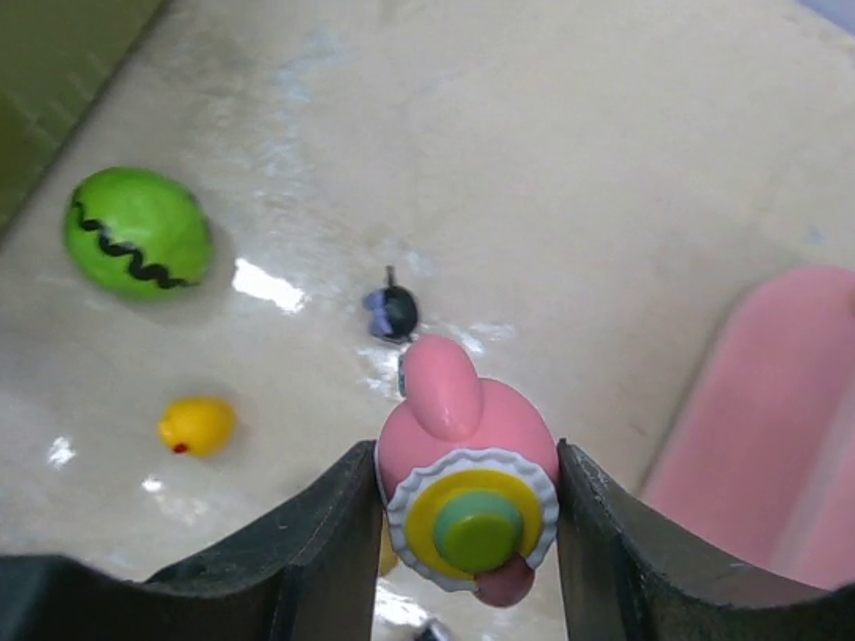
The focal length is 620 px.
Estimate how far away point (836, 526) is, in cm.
28.2
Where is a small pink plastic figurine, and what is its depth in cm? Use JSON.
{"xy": [465, 451], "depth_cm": 11.6}
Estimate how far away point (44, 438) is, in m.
0.409
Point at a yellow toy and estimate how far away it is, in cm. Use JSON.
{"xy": [196, 426], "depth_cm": 37.6}
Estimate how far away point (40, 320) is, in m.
0.412
